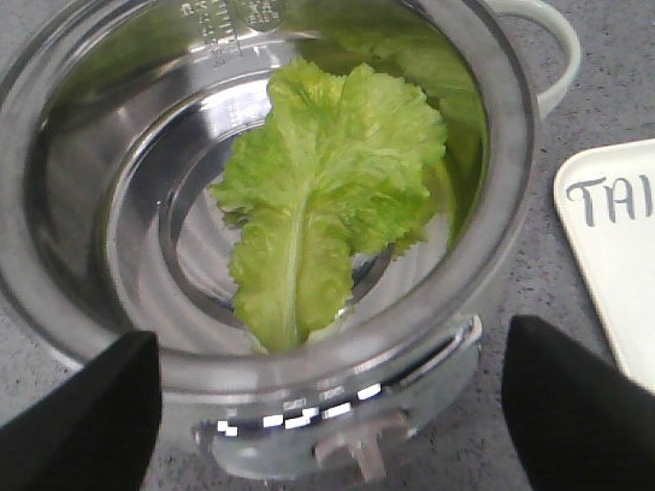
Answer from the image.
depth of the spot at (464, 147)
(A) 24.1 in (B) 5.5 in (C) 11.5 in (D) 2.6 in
C
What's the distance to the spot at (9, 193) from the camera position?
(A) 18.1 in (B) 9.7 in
B
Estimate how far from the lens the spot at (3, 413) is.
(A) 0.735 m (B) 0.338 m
B
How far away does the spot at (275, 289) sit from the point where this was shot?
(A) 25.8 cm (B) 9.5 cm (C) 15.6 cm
A
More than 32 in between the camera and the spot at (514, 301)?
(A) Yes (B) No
B
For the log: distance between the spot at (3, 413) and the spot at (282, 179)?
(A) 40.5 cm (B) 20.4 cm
B
